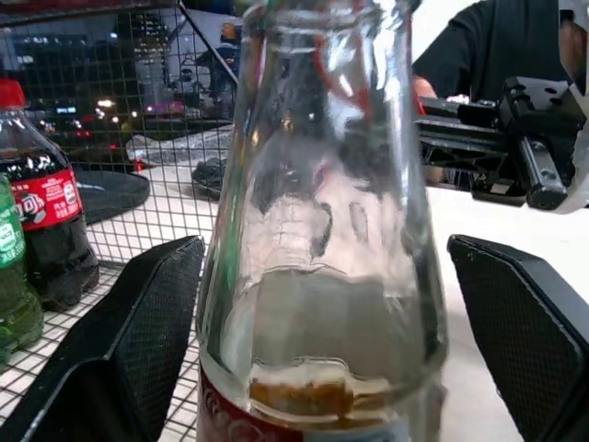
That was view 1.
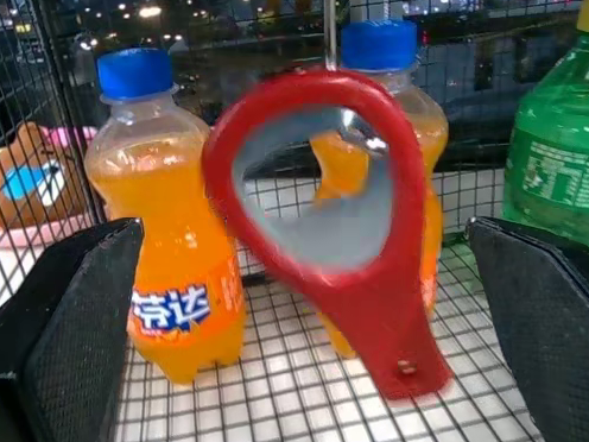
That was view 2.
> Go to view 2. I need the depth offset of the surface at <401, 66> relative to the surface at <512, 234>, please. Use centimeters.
10.3 centimetres behind.
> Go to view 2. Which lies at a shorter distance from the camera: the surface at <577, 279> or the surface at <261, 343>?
The surface at <577, 279> sits closer.
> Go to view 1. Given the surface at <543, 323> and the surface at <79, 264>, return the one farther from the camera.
Looks like the surface at <79, 264>.
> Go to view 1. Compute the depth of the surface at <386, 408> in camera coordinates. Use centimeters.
Approximately 6.5 centimetres.
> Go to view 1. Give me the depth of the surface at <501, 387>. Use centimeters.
Looks like 7.6 centimetres.
